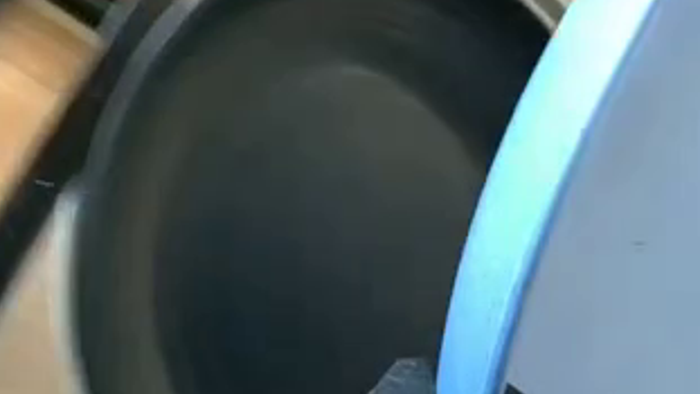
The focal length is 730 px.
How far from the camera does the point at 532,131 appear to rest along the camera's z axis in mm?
81

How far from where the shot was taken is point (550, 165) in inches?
3.03

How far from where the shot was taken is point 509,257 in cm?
7.8

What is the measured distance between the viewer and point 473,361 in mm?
79

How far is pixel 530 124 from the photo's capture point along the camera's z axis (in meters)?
0.08

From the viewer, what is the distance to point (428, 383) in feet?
0.31

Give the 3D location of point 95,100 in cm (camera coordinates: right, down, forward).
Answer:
(-11.9, -4.4, 35.3)

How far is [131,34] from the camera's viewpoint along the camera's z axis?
0.36 metres

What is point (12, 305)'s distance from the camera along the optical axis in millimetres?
314

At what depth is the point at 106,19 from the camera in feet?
1.18
